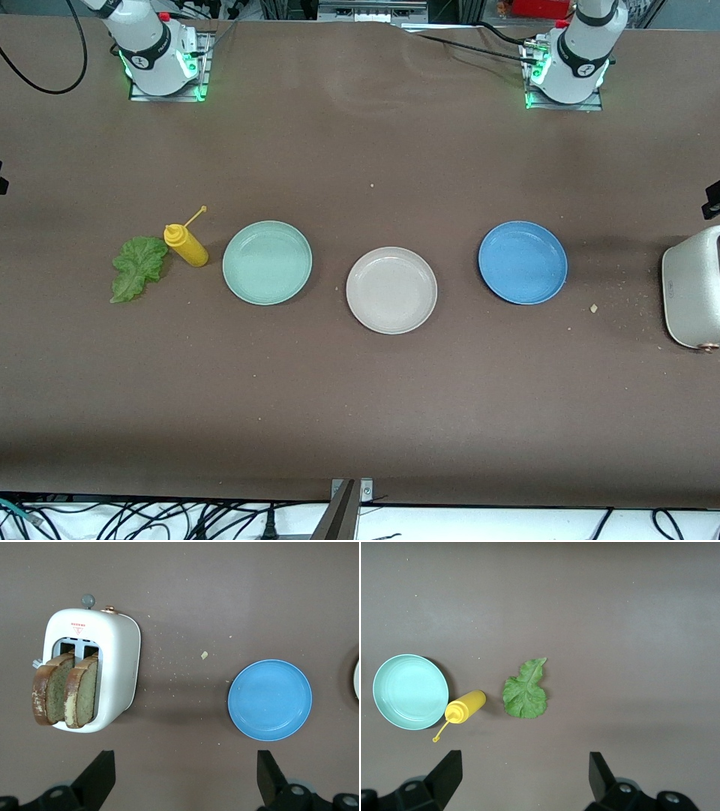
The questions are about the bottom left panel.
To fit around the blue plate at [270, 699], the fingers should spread 20.0 cm.
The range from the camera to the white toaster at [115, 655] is 42.5 cm.
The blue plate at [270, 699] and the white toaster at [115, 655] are 37.1 cm apart.
